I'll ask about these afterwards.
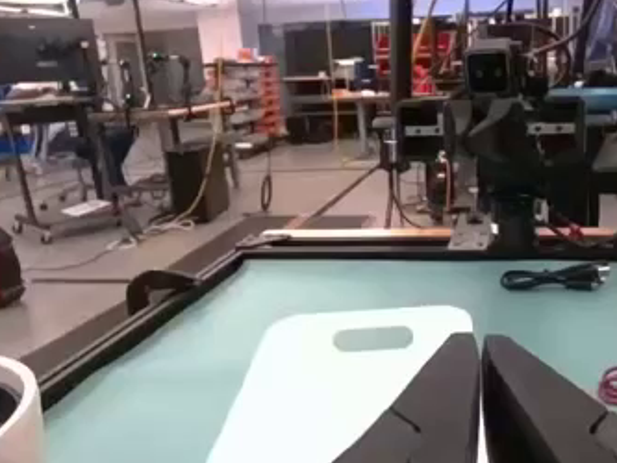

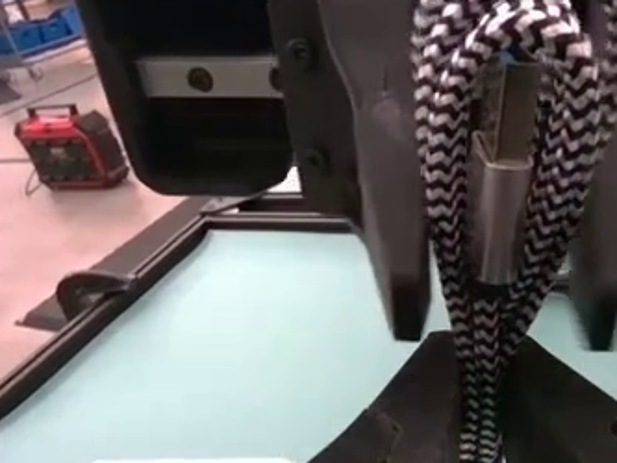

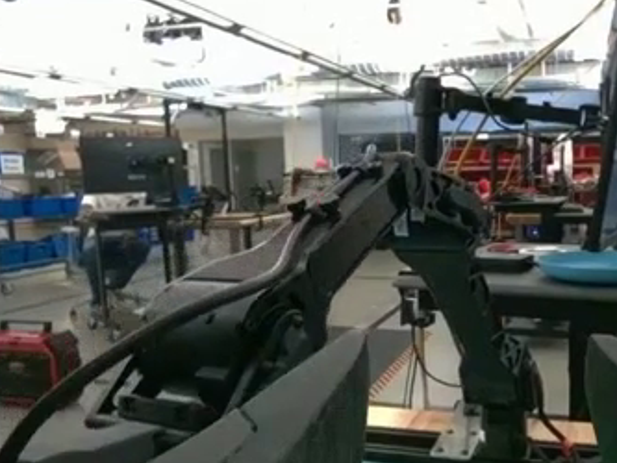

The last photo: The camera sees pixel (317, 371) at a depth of 86 mm.
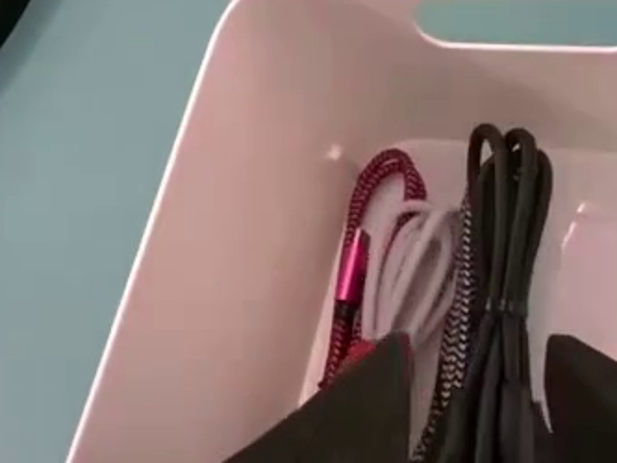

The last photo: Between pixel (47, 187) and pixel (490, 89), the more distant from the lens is pixel (47, 187).
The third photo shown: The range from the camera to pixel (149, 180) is 4907 mm.
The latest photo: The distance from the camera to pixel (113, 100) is 324 mm.
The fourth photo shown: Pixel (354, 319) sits 206 mm from the camera.
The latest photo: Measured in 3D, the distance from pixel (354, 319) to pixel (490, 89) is 89 mm.
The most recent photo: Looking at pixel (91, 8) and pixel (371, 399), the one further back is pixel (91, 8).
